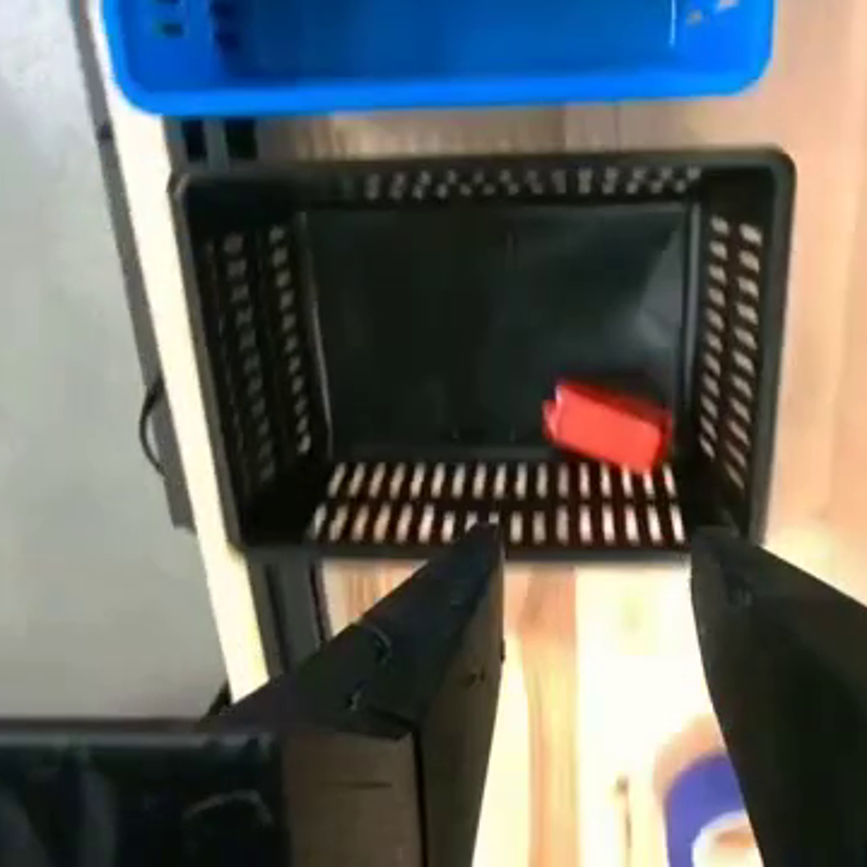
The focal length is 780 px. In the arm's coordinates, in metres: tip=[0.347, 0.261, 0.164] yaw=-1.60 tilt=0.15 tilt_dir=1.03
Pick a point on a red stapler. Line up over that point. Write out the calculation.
Red stapler: at (605, 420)
Spot straight below the gripper: (628, 372)
Gap right in the image: about -0.007 m
Gap up in the image: about -0.011 m
Image right, in the arm's axes = (cos(yaw), sin(yaw)) = (cos(-1.60), sin(-1.60)) = (-0.029, -1.000)
Image up, in the arm's axes = (-sin(yaw), cos(yaw)) = (1.000, -0.029)
Move = gap right * image right + gap up * image up = -0.007 * (-0.029, -1.000) + (-0.011) * (1.000, -0.029) = (-0.011, 0.007) m
Goal = tip + move = (0.347, 0.261) + (-0.011, 0.007) = (0.336, 0.268) m
Length of the move = sqrt((-0.011)^2 + 0.007^2) = 0.013 m
Lined up already (within 0.02 m)? 0.013 < 0.02, so yes
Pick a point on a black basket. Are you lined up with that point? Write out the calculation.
Black basket: at (242, 362)
Spot straight below the gripper: (628, 372)
Gap right in the image: about -0.109 m
Gap up in the image: about 0.010 m
Image right, in the arm's axes = (cos(yaw), sin(yaw)) = (cos(-1.60), sin(-1.60)) = (-0.029, -1.000)
Image up, in the arm's axes = (-sin(yaw), cos(yaw)) = (1.000, -0.029)
Move = gap right * image right + gap up * image up = -0.109 * (-0.029, -1.000) + 0.010 * (1.000, -0.029) = (0.013, 0.109) m
Goal = tip + move = (0.347, 0.261) + (0.013, 0.109) = (0.360, 0.370) m
Length of the move = sqrt(0.013^2 + 0.109^2) = 0.110 m
Lined up (within 0.02 m)? 0.110 >= 0.02, so no
